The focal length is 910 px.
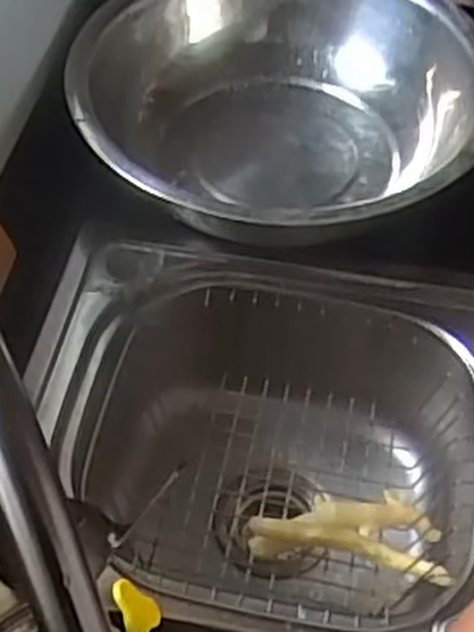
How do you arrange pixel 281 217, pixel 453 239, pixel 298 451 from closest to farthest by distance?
1. pixel 281 217
2. pixel 298 451
3. pixel 453 239

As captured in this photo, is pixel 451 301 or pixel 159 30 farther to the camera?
pixel 159 30

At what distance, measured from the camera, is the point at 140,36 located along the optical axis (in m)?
0.91

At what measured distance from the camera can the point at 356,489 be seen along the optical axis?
787mm

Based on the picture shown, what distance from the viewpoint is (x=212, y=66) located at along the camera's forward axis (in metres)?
0.96

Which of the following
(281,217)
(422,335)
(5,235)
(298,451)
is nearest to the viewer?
(5,235)

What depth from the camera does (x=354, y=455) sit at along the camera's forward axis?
0.86 m

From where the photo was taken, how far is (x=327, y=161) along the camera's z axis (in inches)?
35.64

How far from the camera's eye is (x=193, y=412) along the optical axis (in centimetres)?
87.8

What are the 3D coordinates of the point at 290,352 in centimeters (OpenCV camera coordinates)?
(4.9, 3.4, 84.6)

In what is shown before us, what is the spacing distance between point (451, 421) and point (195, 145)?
0.35m

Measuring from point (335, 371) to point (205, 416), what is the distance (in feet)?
0.43

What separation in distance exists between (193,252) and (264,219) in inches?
4.98

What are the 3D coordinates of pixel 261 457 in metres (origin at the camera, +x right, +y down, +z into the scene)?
(0.024, 0.140, 0.899)

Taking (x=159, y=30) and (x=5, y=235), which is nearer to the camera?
(x=5, y=235)

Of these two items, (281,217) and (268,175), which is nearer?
(281,217)

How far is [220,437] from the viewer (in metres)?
0.83

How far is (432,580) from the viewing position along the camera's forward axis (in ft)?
2.42

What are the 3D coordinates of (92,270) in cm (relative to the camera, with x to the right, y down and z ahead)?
(-13.0, -4.1, 81.3)

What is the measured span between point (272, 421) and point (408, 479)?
15.5cm

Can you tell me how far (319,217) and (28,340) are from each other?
321 mm

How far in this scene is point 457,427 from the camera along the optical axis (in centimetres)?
75.0
